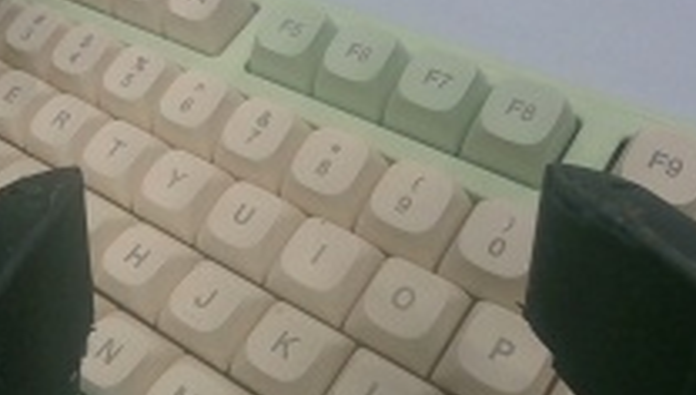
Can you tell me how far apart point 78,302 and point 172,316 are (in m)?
0.05

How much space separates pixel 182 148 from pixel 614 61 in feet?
0.40

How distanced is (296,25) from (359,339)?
0.08 meters

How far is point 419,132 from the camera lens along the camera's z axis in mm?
159

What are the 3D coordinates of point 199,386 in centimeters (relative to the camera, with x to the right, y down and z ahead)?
(-2.7, 3.4, 13.0)

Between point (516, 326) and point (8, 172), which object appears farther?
point (8, 172)

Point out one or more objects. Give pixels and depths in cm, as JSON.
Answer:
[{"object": "letter keys", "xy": [289, 222], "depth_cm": 14.8}]

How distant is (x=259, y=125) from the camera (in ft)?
0.52

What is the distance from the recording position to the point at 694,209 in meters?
0.14

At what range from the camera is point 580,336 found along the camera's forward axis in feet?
0.28

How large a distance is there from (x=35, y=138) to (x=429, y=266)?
99mm

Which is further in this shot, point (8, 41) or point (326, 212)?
point (8, 41)

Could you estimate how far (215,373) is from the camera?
0.437 feet

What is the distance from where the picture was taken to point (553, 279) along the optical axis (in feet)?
0.29

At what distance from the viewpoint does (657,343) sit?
74mm

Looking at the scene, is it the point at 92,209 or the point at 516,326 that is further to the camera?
the point at 92,209

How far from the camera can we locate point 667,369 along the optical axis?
7.2 cm

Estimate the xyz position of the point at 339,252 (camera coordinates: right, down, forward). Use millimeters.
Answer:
(-2, 11, 142)
